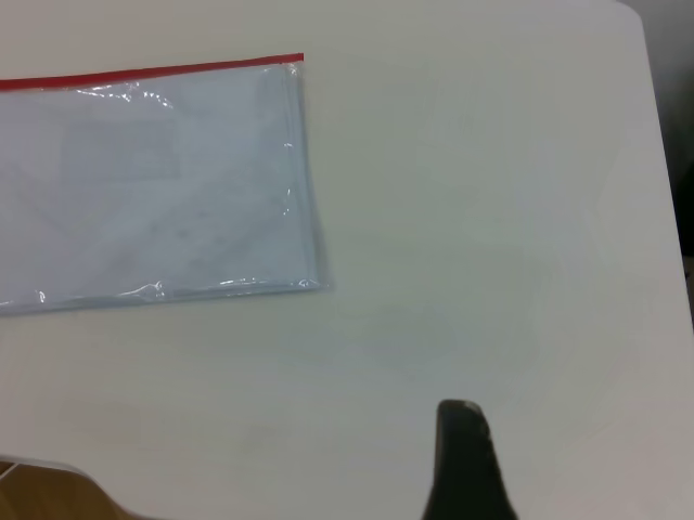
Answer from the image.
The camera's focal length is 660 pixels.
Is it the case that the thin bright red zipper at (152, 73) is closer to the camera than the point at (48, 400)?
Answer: Nope
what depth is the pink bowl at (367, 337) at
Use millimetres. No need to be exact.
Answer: Not visible
